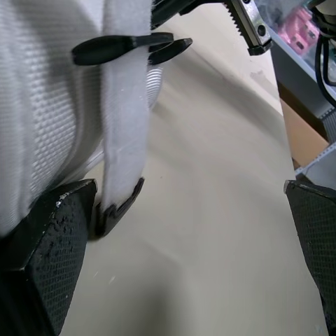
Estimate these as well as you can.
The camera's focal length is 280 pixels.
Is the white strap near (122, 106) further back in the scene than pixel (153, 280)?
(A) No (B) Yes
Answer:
A
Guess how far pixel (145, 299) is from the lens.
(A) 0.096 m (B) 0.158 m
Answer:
A
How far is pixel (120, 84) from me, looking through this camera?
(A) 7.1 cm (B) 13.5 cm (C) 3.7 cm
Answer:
A
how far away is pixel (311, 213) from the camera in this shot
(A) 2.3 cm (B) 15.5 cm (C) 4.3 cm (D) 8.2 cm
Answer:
D
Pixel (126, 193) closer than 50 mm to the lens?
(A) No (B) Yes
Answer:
A
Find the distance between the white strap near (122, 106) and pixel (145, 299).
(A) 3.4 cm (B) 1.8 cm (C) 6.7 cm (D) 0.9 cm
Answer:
C
